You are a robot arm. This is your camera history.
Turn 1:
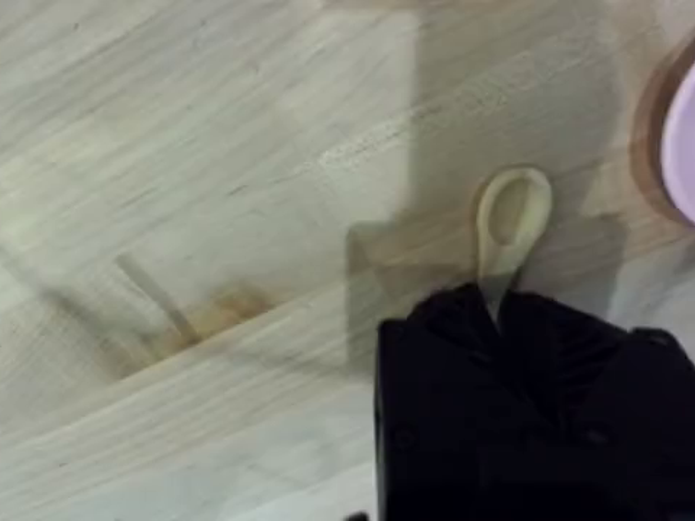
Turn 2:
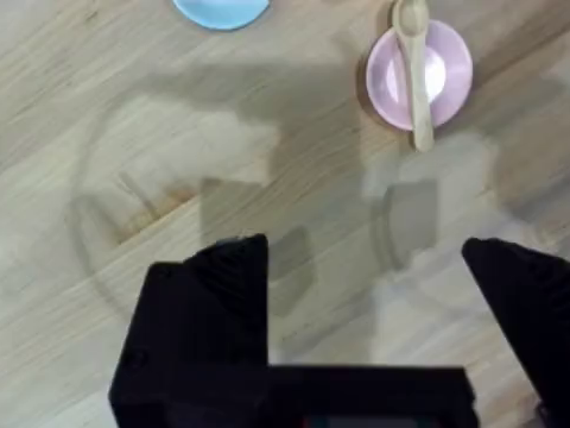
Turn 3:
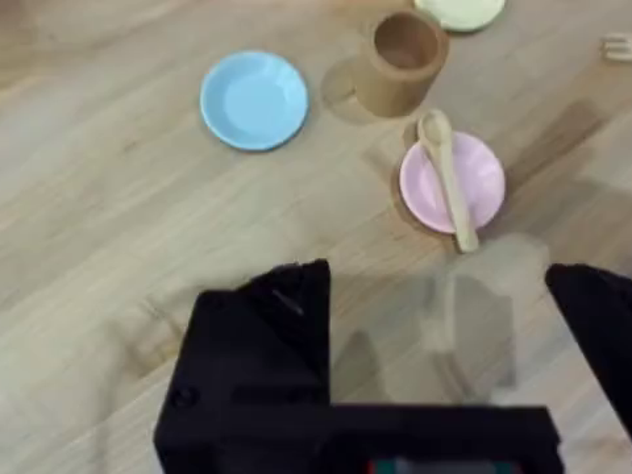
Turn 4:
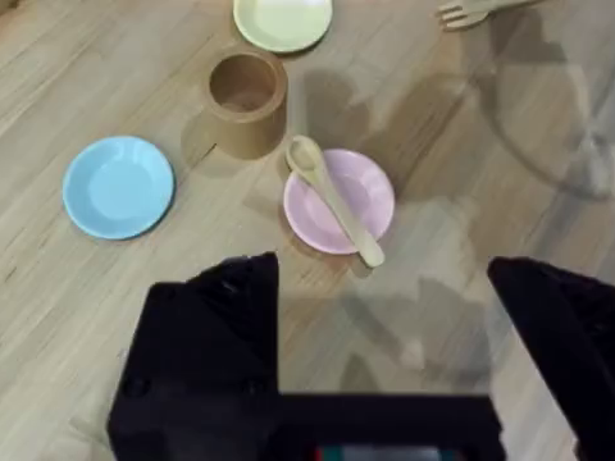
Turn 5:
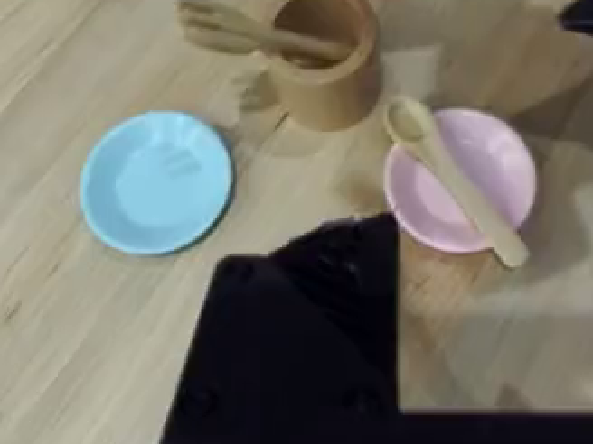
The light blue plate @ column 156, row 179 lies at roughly 36.8 centimetres from the camera.
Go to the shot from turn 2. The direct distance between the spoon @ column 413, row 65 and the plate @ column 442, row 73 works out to 2.7 centimetres.
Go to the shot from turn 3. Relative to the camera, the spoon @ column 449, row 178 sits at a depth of 34.9 centimetres.
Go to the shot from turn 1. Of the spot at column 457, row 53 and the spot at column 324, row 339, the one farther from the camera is the spot at column 324, row 339.
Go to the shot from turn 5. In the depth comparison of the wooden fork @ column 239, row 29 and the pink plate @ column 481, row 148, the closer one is the wooden fork.
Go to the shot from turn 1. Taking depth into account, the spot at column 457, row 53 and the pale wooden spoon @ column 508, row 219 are 6.3 centimetres apart.
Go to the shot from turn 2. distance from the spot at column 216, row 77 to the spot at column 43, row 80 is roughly 12.4 centimetres
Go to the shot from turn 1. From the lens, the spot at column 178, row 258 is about 19.8 centimetres away.
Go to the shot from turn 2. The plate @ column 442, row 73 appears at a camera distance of 32.8 centimetres.
